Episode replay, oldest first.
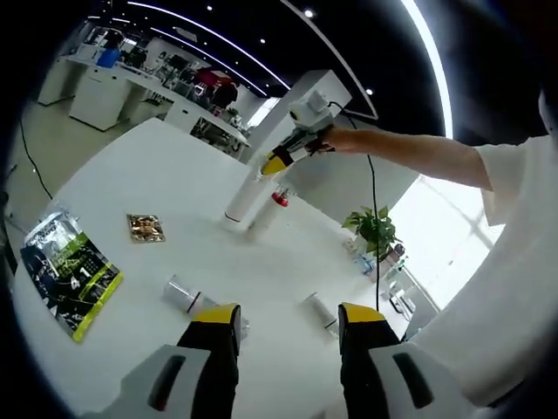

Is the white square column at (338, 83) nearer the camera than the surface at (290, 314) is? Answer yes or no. No
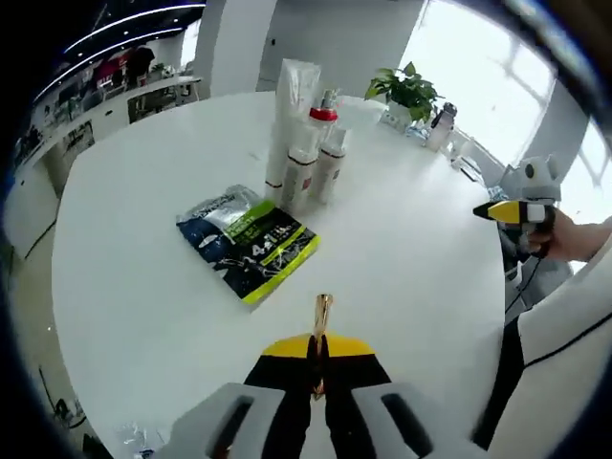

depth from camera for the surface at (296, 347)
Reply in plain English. The camera is separated from the surface at (296, 347) by 9.0 cm.
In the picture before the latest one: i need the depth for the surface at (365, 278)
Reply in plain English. The photo places the surface at (365, 278) at a depth of 91.0 cm.
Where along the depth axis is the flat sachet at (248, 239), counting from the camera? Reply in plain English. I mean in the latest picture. The depth of the flat sachet at (248, 239) is 21.7 cm.
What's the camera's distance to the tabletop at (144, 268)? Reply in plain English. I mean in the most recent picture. Along the camera's viewing axis, the tabletop at (144, 268) is 16.5 cm out.
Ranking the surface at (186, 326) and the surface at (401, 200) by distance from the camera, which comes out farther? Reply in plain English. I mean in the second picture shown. For the surface at (186, 326) versus the surface at (401, 200), the deeper object is the surface at (401, 200).
